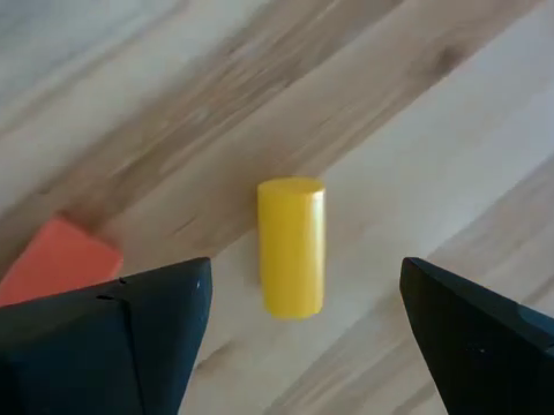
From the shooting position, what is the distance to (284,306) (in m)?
0.171

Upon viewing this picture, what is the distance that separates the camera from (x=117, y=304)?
6.7 cm

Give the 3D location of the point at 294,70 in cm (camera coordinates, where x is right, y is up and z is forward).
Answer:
(0.8, 6.1, 16.7)

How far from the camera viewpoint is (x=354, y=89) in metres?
0.179

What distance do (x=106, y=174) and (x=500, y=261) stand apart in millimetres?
245

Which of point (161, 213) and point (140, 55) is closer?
point (140, 55)

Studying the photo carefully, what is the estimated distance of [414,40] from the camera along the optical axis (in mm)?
181

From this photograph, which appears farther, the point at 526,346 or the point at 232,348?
the point at 232,348

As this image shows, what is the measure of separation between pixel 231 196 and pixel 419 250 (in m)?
0.121

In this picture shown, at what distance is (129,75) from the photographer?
14.7 cm

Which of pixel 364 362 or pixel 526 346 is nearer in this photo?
pixel 526 346

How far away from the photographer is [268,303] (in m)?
0.175

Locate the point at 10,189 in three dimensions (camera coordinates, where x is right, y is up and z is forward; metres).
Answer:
(-0.105, 0.007, 0.146)

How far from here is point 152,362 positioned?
6.7 centimetres

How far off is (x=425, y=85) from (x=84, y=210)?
6.79 inches

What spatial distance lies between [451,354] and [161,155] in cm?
13.0

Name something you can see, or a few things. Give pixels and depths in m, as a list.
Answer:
- red block (53, 259): 0.132 m
- yellow cylinder block (290, 244): 0.162 m

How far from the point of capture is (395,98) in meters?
0.188
